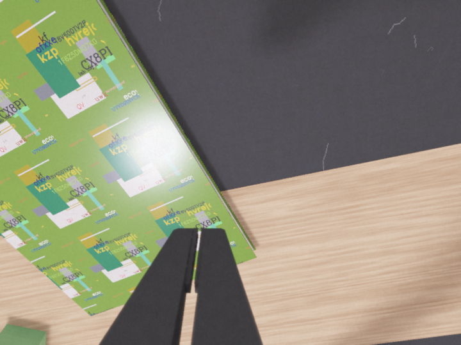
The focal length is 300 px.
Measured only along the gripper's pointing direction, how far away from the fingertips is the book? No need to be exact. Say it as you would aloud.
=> ninety-four millimetres
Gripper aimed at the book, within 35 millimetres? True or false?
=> false
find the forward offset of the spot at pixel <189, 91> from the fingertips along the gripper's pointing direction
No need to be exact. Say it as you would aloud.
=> one hundred two millimetres
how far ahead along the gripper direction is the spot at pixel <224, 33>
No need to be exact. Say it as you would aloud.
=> one hundred one millimetres
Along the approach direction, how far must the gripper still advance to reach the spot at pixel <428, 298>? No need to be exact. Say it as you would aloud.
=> one hundred one millimetres
